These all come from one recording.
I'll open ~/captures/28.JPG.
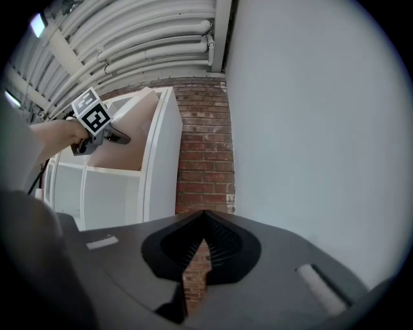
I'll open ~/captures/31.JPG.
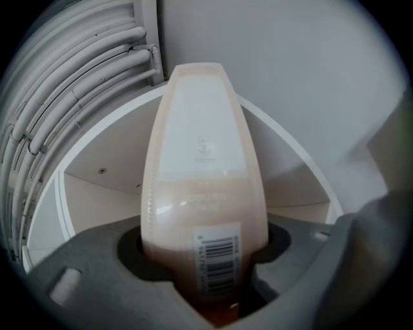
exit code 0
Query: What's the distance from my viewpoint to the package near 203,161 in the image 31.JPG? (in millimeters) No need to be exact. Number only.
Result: 79
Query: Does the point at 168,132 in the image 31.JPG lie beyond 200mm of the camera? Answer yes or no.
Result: no
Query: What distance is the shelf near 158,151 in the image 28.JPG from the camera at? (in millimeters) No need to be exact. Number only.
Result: 265
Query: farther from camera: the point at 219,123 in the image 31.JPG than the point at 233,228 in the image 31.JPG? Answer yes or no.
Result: yes
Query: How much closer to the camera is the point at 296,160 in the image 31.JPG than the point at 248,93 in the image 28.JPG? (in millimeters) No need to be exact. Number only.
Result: 220
